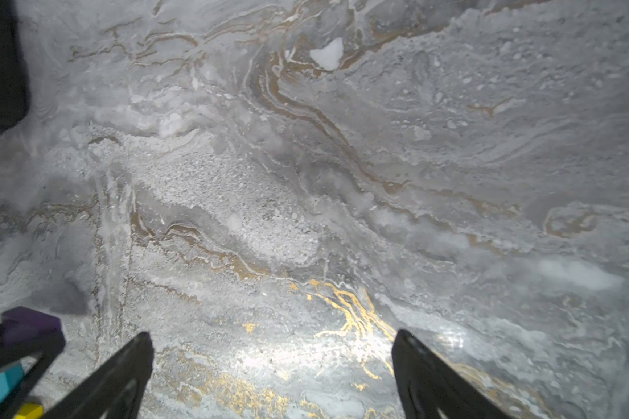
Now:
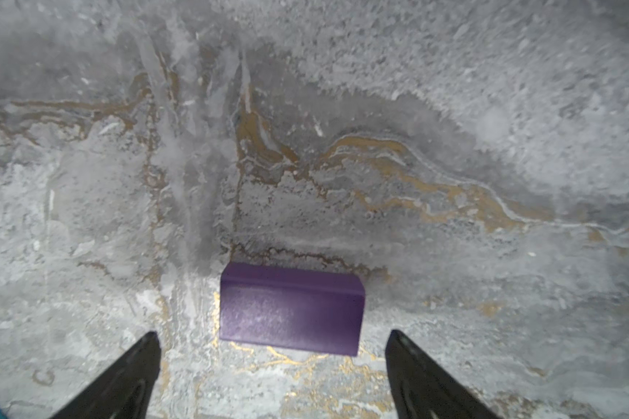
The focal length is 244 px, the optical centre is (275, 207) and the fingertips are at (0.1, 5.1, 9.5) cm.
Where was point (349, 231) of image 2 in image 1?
[178, 274]
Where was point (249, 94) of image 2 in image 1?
[135, 204]
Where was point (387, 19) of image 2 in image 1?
[186, 173]
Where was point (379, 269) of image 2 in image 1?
[193, 297]
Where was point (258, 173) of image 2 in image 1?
[138, 241]
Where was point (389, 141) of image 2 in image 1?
[191, 228]
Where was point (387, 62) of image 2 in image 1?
[187, 191]
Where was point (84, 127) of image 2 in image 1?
[74, 216]
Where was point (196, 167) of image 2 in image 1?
[114, 236]
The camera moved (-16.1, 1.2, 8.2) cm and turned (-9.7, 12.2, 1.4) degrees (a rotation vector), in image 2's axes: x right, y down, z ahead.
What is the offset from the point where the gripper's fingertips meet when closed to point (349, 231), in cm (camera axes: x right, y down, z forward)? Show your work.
In image 1: (178, 274)
Lens distortion: small
With the camera's turn undone = (178, 274) rotated by (9.7, -12.2, -1.4) degrees = (117, 239)
Parallax in x = 117 - 349 = -232 px
Pixels from centre = 117 - 275 = -158 px
Depth = (focal length · move right - pixels from centre · move ahead) / parallax = (244 · (-16.1) - (-158) · 8.2) / (-232) = (-3928.4 - (-1295.6)) / (-232) = -2632.8 / (-232) = 11.3 cm
Right of the camera = (x - centre x) · depth / focal length = (349 - 275) · 11.3 / 244 = 3.4 cm
Down from the camera = (y - centre y) · depth / focal length = (231 - 207) · 11.3 / 244 = 1.1 cm
From the fingertips = (right, down, depth) - fingertips = (3.4, 1.1, 11.3) - (0.1, 5.1, 9.5) = (3.3, -4.0, 1.8) cm
Between the fingers? no
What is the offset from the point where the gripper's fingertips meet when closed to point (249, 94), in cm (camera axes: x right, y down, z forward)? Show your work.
In image 1: (135, 204)
Lens distortion: small
With the camera's turn undone = (135, 204) rotated by (9.7, -12.2, -1.4) degrees = (51, 163)
Parallax in x = 51 - 249 = -198 px
Pixels from centre = 51 - 275 = -224 px
Depth = (focal length · move right - pixels from centre · move ahead) / parallax = (244 · (-16.1) - (-224) · 8.2) / (-198) = (-3928.4 - (-1836.8)) / (-198) = -2091.6 / (-198) = 10.6 cm
Right of the camera ≈ -1.1 cm
Down from the camera ≈ -4.6 cm
From the fingertips = (right, down, depth) - fingertips = (-1.1, -4.6, 10.6) - (0.1, 5.1, 9.5) = (-1.2, -9.7, 1.1) cm
Between the fingers? no
